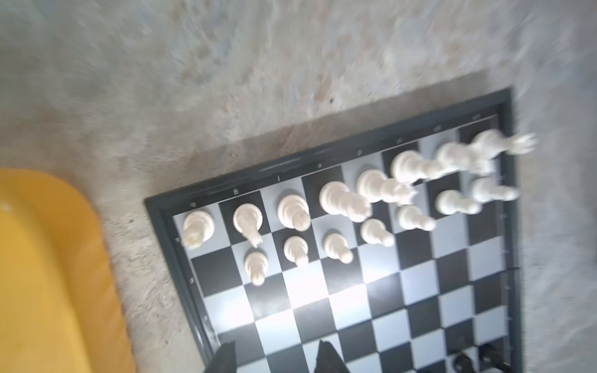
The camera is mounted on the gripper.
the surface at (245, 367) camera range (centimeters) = 17
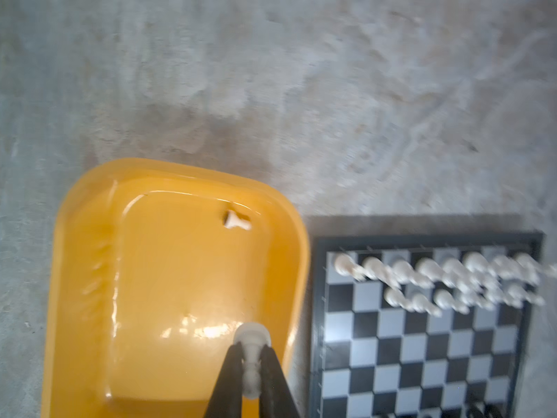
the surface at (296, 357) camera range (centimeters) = 24
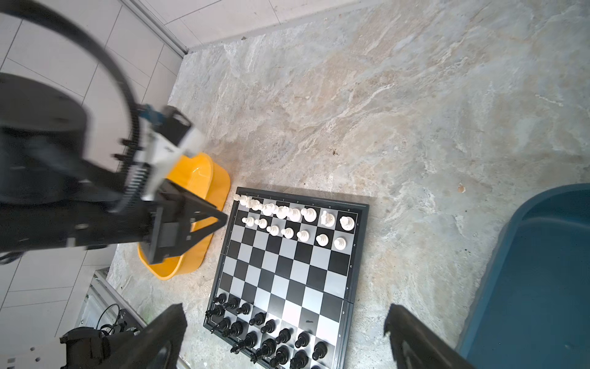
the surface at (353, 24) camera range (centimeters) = 39
